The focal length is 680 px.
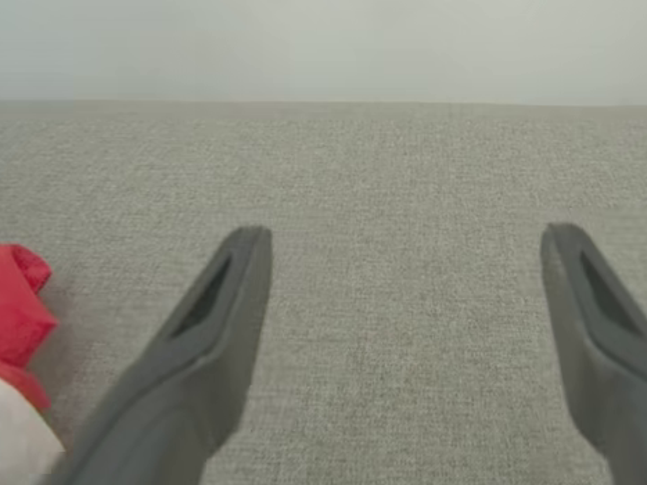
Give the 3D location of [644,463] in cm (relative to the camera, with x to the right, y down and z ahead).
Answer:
(3.3, 2.3, 6.9)

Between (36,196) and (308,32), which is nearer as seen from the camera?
(36,196)

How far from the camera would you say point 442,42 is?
1.659ft

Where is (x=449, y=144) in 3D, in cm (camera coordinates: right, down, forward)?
(6.2, -4.8, 33.0)

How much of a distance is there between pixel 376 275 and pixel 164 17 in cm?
36.0

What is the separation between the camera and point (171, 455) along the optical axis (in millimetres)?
76

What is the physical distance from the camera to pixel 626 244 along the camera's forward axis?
255mm

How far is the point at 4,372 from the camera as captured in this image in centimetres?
19.5

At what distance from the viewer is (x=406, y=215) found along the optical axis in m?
0.281

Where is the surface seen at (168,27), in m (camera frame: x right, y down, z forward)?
(-0.119, -0.166, 0.531)

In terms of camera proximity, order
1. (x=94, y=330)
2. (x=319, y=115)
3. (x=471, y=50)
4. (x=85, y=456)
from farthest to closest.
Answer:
(x=471, y=50) → (x=319, y=115) → (x=94, y=330) → (x=85, y=456)

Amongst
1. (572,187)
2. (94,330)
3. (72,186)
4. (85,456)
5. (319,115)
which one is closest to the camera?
(85,456)

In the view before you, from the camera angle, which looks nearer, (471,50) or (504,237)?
(504,237)

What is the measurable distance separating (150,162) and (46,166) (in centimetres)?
4.6

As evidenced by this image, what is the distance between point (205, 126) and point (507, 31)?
257mm

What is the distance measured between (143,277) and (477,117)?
0.642ft

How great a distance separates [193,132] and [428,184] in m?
0.131

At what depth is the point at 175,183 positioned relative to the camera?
313 millimetres

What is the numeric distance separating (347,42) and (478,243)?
30.2cm

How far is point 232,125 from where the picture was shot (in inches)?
14.41

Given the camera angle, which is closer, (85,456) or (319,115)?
(85,456)

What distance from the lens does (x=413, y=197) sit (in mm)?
291

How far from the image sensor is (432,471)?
0.192 metres
